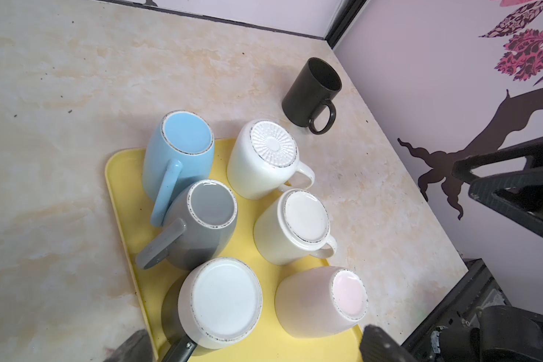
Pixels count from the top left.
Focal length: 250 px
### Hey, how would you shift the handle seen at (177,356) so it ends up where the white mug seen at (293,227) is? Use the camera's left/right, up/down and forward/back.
0.119m right, 0.105m up, 0.081m forward

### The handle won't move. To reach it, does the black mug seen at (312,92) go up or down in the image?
down

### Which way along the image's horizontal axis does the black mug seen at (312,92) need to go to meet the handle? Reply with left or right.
left

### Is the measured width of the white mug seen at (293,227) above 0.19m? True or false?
false

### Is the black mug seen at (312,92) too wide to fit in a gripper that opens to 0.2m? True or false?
false

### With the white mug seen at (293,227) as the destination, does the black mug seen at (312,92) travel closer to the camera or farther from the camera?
closer

